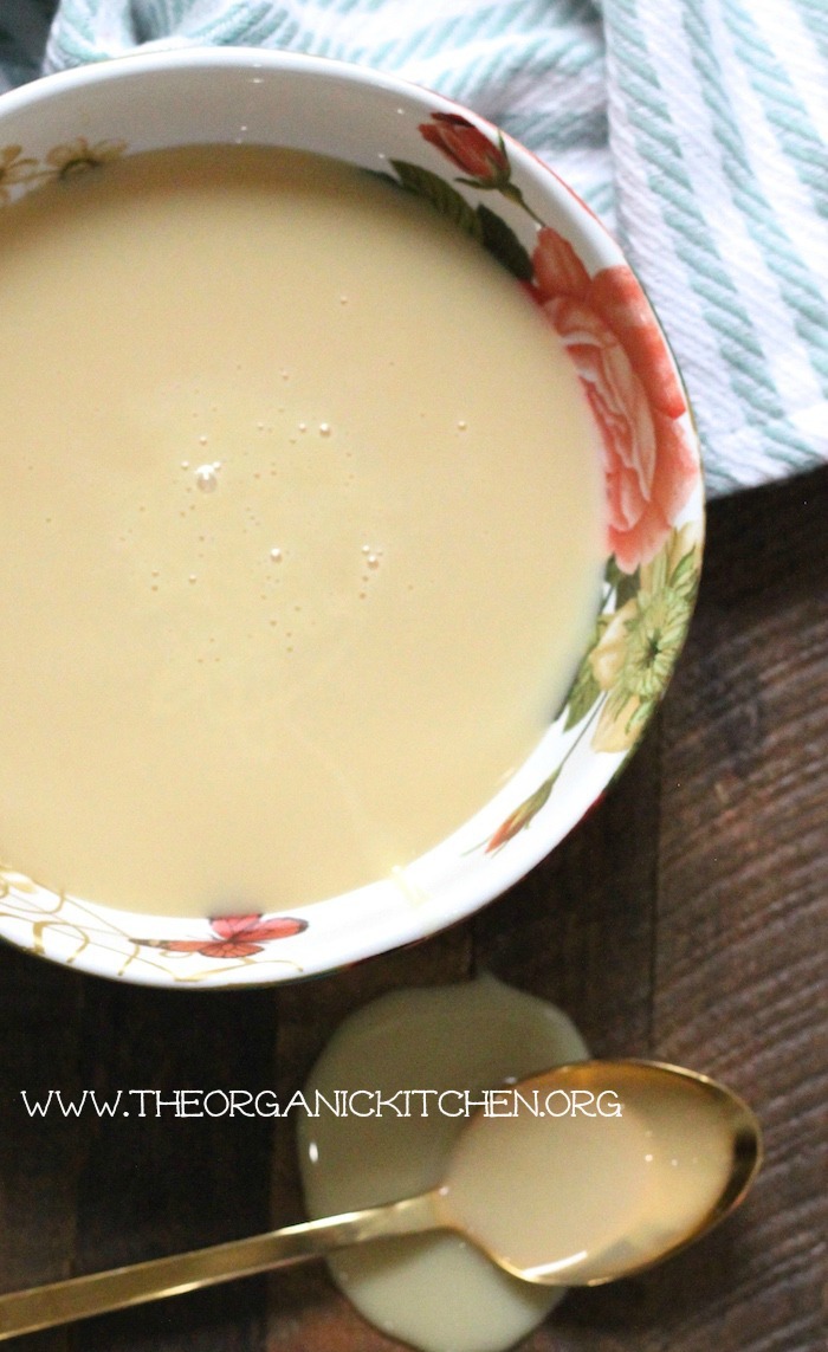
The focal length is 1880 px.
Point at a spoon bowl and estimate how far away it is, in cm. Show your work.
Pixel: (600, 1171)
Opposite edges: (448, 1211), (756, 1127)
Apparent size = √((756 − 448)² + (1211 − 1127)²) = 319 px
Physical size ≈ 6.0 cm
Distance from the camera = focal length × physical size ÷ apparent size = 1880 × 6.0 ÷ 319 = 35.4 cm
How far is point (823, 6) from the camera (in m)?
0.34
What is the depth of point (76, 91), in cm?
30.5
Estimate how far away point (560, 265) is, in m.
0.32
